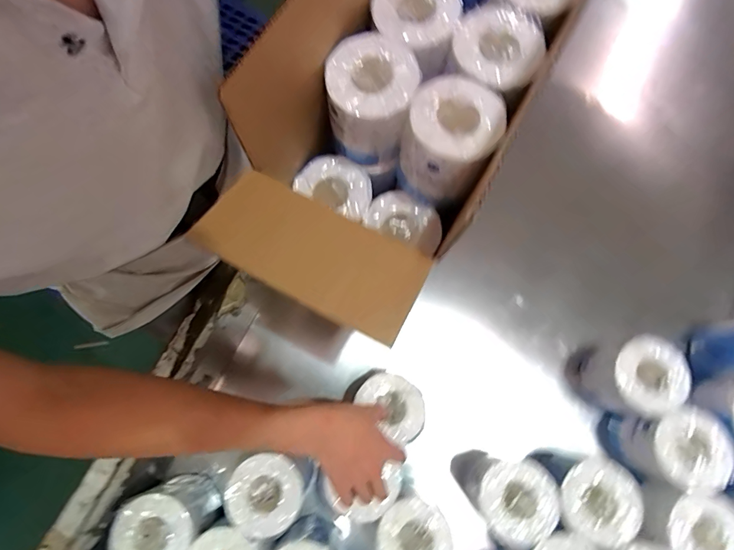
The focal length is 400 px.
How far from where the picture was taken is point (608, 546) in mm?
487

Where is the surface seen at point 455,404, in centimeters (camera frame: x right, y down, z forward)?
(16.5, 24.3, 74.2)

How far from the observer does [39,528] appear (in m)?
1.238

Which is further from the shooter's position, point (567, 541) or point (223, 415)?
point (567, 541)

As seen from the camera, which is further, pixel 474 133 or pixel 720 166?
pixel 720 166

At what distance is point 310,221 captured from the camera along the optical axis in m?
0.361

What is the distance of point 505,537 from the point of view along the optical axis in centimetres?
49.2

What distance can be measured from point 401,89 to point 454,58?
0.258ft

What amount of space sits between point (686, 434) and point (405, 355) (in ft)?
1.479

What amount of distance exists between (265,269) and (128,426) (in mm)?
164

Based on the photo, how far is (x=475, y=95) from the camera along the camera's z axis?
0.398m

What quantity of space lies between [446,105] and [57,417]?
0.420 meters

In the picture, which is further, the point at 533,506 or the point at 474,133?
the point at 533,506

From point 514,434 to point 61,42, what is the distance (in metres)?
0.730

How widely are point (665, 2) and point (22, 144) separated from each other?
140.4 centimetres

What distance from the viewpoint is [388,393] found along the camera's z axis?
0.542 meters

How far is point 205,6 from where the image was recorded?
0.945 feet

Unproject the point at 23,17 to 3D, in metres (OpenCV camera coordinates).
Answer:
(-0.134, -0.101, 0.155)

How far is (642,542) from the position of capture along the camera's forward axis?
486mm

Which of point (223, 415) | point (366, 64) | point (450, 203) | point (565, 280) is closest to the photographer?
point (223, 415)

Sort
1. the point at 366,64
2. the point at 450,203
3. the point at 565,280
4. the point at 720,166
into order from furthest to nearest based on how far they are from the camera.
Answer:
the point at 720,166 → the point at 565,280 → the point at 450,203 → the point at 366,64

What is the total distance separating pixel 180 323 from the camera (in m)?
0.522

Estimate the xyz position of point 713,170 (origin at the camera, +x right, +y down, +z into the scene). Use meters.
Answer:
(0.877, -0.264, 1.004)
